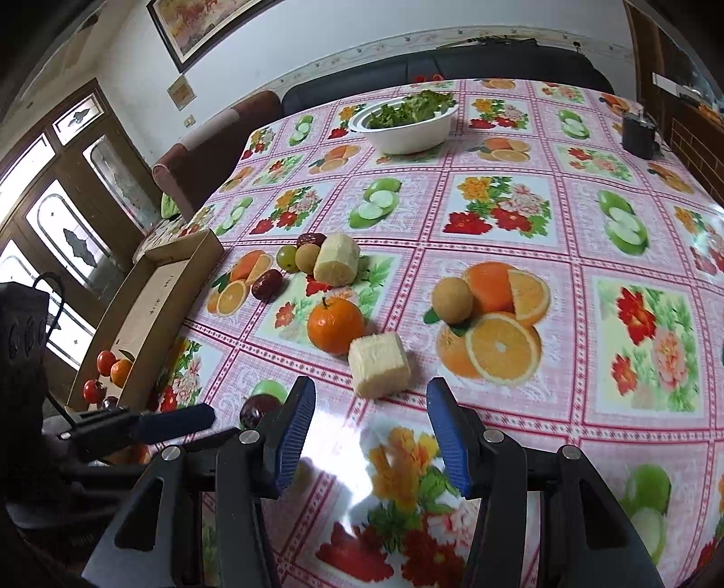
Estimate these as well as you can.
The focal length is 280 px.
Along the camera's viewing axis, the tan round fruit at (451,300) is 6 in out.
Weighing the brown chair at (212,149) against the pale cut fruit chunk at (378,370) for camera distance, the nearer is the pale cut fruit chunk.
